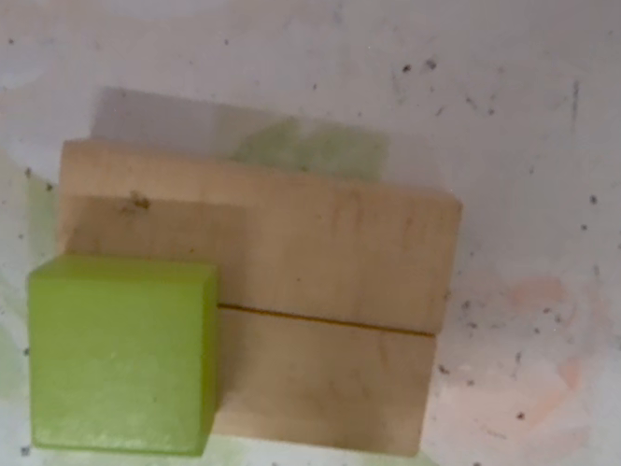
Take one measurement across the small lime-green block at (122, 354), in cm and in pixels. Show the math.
Real size ~ 3.0 cm
Endpoints: (29, 353), (214, 355)
Size in the image = sqrt((214 - 29)**2 + (355 - 353)**2) = 185 px
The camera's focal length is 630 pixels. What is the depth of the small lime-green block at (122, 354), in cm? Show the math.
Depth = focal length * real size / size in the image = 630 * 3.0 / 185 = 10.2 cm
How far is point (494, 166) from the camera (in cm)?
13.1
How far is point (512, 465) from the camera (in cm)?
14.3
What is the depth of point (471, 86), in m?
0.128
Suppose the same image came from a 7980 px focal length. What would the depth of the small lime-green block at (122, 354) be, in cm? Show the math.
Depth = focal length * real size / size in the image = 7980 * 3.0 / 185 = 129.4 cm
